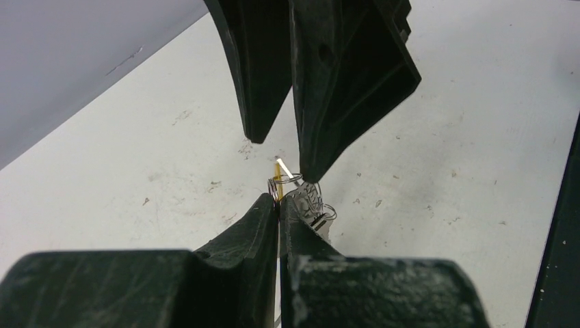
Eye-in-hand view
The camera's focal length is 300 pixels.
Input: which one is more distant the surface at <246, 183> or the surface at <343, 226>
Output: the surface at <246, 183>
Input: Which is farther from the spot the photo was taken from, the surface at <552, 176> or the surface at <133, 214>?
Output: the surface at <133, 214>
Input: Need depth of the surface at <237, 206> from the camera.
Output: 367 mm
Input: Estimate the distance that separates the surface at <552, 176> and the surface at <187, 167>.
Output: 447 mm
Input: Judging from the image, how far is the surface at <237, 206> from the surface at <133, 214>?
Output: 143 mm
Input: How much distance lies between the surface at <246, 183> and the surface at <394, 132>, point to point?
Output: 209 mm
